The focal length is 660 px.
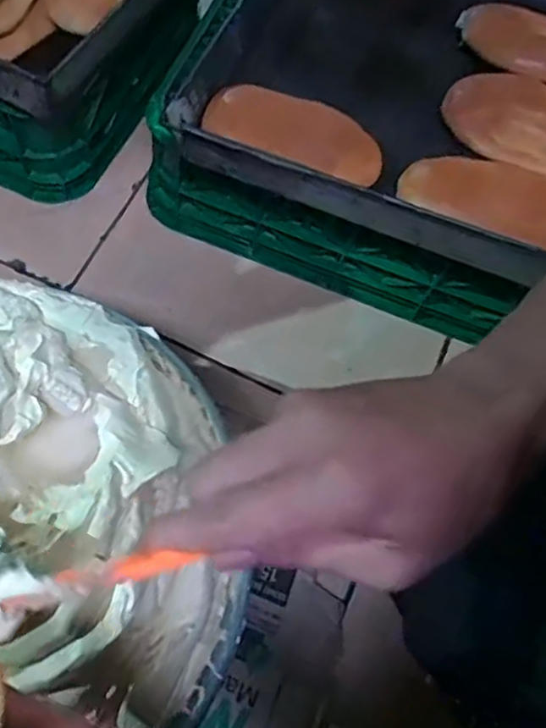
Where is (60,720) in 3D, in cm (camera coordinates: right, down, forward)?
(-8.7, 14.5, 25.9)

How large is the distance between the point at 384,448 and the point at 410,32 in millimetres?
655

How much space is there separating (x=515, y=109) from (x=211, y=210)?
0.318 m

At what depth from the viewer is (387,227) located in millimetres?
604

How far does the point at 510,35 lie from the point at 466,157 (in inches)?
5.81

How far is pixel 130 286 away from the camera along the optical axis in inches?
28.88

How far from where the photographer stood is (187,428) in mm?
487

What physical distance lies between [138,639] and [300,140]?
47.6 cm

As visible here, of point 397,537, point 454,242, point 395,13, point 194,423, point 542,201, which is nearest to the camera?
point 397,537

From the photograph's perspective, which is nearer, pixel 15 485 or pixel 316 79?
pixel 15 485

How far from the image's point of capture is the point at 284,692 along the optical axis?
1.924 feet

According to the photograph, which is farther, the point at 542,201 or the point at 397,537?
the point at 542,201

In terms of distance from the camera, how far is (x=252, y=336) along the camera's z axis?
0.740 metres

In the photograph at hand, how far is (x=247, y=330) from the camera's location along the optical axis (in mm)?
741

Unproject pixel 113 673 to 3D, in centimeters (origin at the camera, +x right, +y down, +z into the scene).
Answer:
(-9.8, 18.7, 39.0)

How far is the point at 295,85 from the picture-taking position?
2.224 feet

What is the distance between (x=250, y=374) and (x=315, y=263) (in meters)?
0.146

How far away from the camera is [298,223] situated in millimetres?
710

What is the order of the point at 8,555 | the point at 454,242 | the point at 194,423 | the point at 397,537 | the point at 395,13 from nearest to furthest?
the point at 397,537 < the point at 8,555 < the point at 194,423 < the point at 454,242 < the point at 395,13

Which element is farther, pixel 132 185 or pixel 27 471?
pixel 132 185

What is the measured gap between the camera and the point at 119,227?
76.3 centimetres

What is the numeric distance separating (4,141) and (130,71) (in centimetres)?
17.3

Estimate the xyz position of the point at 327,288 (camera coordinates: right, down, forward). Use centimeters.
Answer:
(5.7, -8.7, 77.1)
